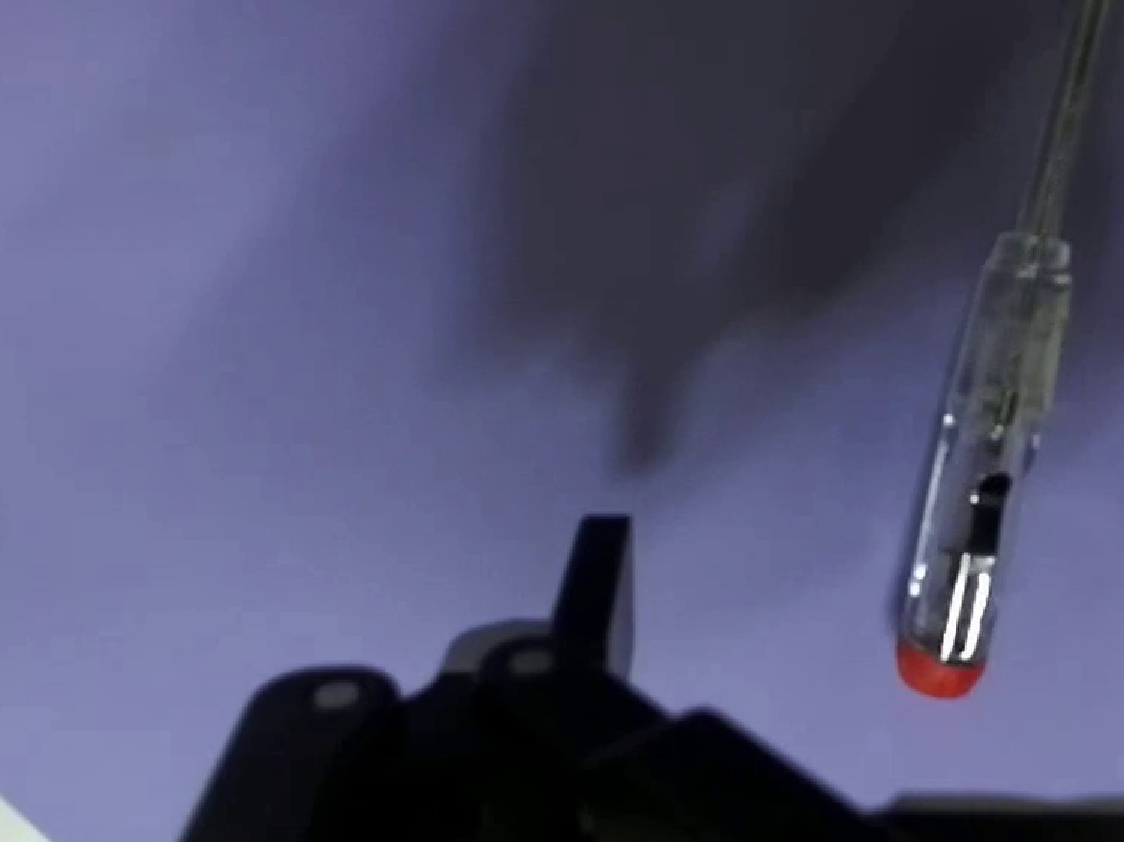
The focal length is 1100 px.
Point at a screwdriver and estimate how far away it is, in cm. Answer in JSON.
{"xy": [1019, 329], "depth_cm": 17.3}
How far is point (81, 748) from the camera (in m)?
0.212
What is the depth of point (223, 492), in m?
0.191
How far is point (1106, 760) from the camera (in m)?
0.206
